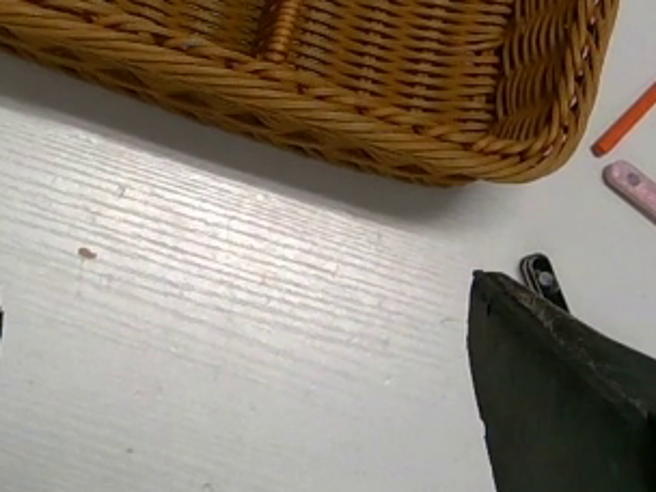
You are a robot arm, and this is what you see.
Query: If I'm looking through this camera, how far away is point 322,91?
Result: 0.312 m
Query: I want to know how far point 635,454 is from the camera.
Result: 0.084 m
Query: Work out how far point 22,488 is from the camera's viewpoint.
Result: 0.319 m
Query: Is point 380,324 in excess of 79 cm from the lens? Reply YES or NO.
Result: NO
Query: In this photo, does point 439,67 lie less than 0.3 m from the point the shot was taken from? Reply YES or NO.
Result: NO
